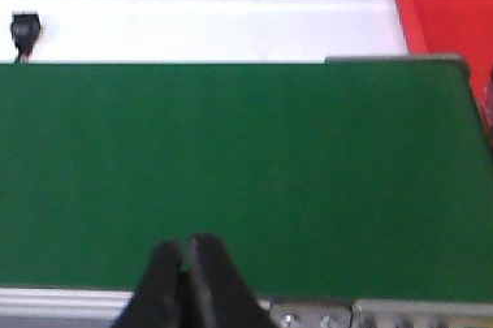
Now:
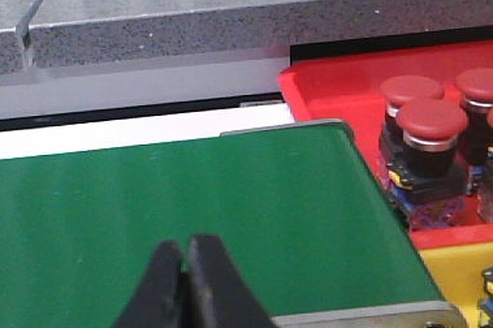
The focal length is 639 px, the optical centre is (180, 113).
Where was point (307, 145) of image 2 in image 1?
[420, 87]
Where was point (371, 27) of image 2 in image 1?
out of view
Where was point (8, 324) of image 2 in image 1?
[118, 261]
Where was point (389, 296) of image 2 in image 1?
[487, 291]
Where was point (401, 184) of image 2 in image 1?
out of view
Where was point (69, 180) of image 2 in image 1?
[170, 97]
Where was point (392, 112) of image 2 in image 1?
out of view
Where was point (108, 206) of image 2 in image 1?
[209, 136]
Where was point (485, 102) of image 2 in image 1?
out of view
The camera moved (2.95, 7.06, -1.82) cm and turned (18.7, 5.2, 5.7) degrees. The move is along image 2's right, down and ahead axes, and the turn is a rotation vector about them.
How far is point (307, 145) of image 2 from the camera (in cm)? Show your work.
Same point in image 1: (420, 87)
Lens distortion: small
Corrected for the turn = (420, 87) rotated by (-18.7, -5.2, -5.7) degrees = (369, 276)
Shift in y = 276 - 145 = 131 px
Pixels from centre = 276 - 113 = 163 px
Depth = (focal length * move down - pixels from centre * move ahead) / shift = (639 * 7.06 - 163 * (-1.82)) / 131 = (4511.34 - (-296.66)) / 131 = 4808 / 131 = 36.7 cm
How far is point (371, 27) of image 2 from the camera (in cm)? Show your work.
Same point in image 1: out of view, so can't triangulate
Depth ≈ 52.4 cm
